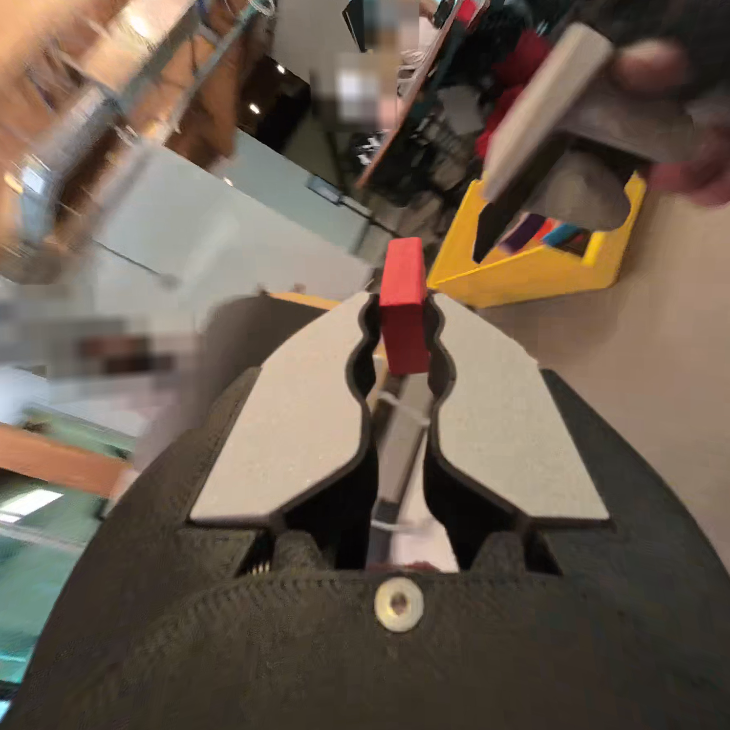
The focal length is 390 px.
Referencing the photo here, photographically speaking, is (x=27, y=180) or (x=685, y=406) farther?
(x=27, y=180)

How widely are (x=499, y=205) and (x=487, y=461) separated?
155mm

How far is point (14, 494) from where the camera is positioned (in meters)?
4.171

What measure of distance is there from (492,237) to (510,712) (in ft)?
0.595

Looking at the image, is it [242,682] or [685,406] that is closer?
[242,682]

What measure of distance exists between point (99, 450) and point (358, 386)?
469.6 cm

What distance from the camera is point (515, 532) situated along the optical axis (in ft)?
0.203

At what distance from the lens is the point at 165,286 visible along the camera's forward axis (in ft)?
14.730

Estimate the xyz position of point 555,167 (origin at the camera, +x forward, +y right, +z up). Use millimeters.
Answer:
(179, 96, 99)

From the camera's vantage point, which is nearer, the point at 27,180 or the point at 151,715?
the point at 151,715

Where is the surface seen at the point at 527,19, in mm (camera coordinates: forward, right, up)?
(3070, 1437, 3052)

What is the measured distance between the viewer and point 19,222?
9.882ft

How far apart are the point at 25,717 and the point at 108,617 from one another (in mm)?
10

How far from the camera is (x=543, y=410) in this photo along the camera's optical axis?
0.079 m

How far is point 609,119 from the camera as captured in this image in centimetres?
12.4

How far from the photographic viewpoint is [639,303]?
1.153 feet

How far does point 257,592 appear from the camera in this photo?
55mm

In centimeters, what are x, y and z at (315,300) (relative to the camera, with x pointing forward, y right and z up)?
(55.4, -6.5, 9.4)

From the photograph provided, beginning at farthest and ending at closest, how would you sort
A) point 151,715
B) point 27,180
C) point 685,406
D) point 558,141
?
point 27,180
point 685,406
point 558,141
point 151,715

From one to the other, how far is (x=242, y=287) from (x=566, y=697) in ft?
16.353

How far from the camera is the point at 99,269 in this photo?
430.9 cm

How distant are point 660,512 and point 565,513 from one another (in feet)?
0.050

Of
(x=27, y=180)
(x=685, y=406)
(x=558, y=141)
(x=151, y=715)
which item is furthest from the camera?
(x=27, y=180)
